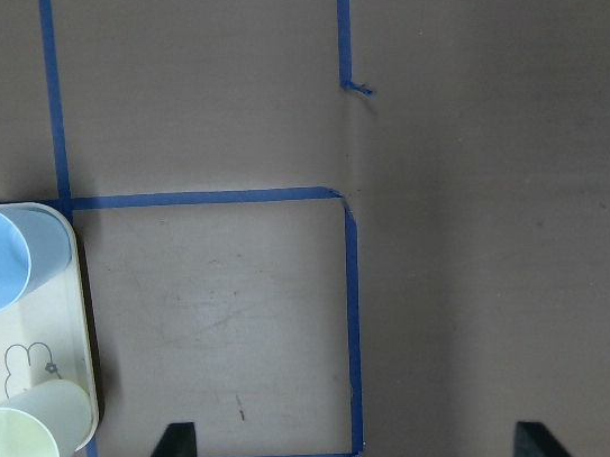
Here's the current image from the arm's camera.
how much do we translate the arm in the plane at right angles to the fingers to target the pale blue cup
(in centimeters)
Translate 27.6 centimetres left and 2.1 centimetres up.
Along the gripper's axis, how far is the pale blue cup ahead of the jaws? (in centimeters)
Around 28.7 centimetres to go.
